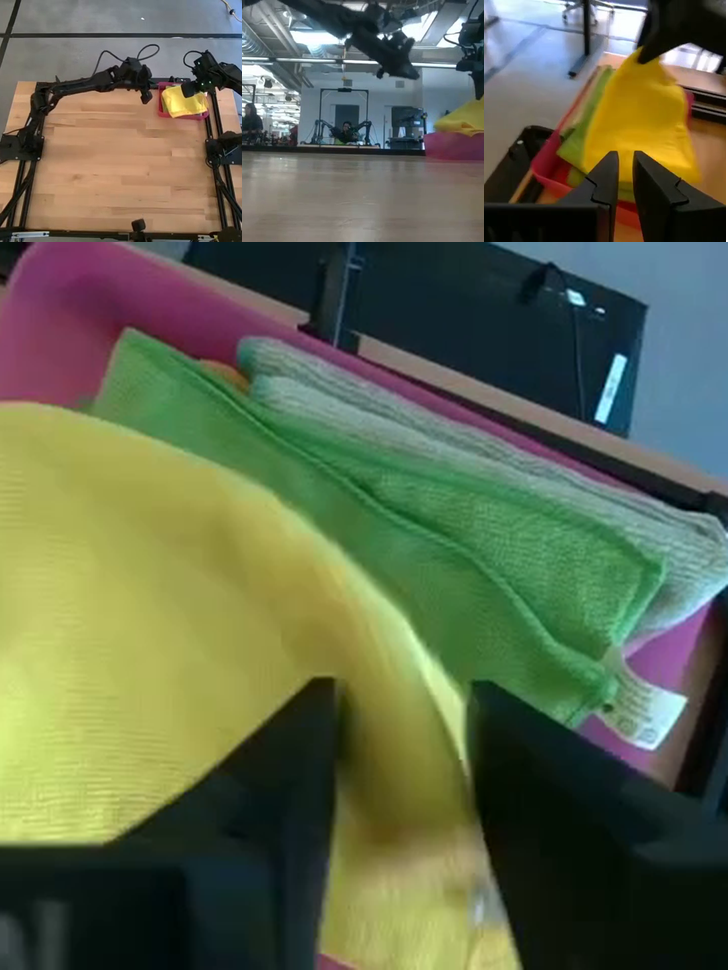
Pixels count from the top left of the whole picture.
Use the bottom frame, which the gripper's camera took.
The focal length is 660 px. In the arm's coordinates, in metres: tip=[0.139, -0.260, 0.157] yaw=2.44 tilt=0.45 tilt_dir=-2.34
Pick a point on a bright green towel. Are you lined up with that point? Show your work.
Bright green towel: at (429, 516)
Where the gripper would land: (406, 718)
Offset right in the picture: about 0.018 m
Offset up in the picture: about 0.055 m
Picture right, in the arm's axes = (cos(yaw), sin(yaw)) = (cos(2.44), sin(2.44)) = (-0.764, 0.645)
Picture up, in the arm's axes = (-sin(yaw), cos(yaw)) = (-0.645, -0.764)
Move = offset right * picture right + offset up * picture up = 0.018 * (-0.764, 0.645) + 0.055 * (-0.645, -0.764) = (-0.049, -0.030) m
Goal = tip + move = (0.139, -0.260) + (-0.049, -0.030) = (0.090, -0.290) m
Distance to move = sqrt((-0.049)^2 + (-0.030)^2) = 0.057 m
Lined up (within 0.02 m)? 0.057 >= 0.02, so no
